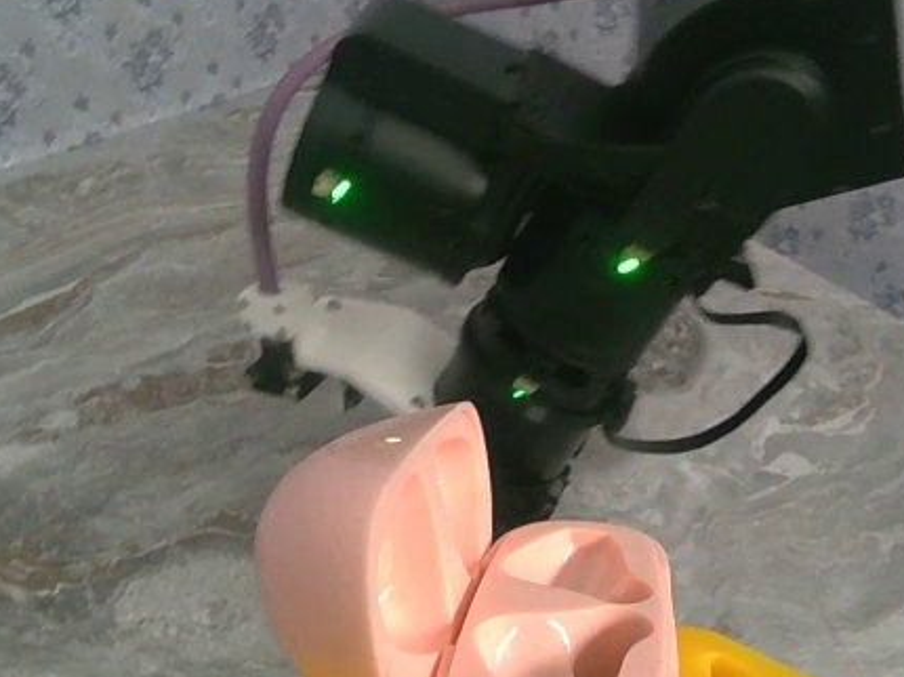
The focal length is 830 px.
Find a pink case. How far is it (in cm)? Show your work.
Location: (551, 636)
Edge pixels: (280, 641), (675, 641)
Span in the image = 675 - 280 = 395 px
Physical span ≈ 3.5 cm
Distance from the camera = focal length · physical span / span in the image = 830 · 3.5 / 395 = 7.4 cm
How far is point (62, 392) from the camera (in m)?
0.417
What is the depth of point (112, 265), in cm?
49.1
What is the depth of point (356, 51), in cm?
21.7
